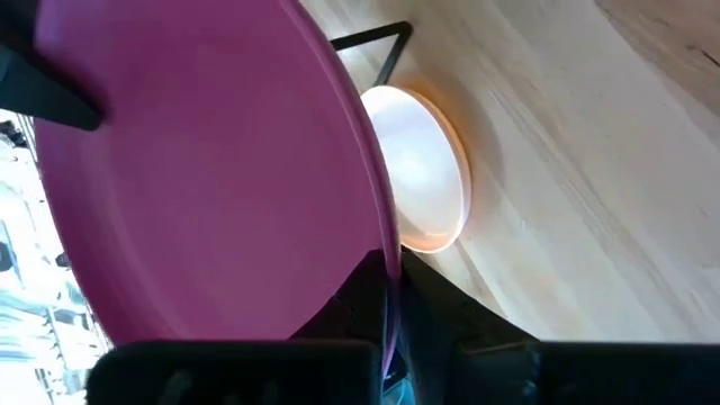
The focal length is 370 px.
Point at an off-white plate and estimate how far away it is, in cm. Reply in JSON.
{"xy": [423, 153], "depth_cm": 38.1}
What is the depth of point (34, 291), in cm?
369.8
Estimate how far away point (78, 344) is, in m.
3.958
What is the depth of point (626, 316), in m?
0.258
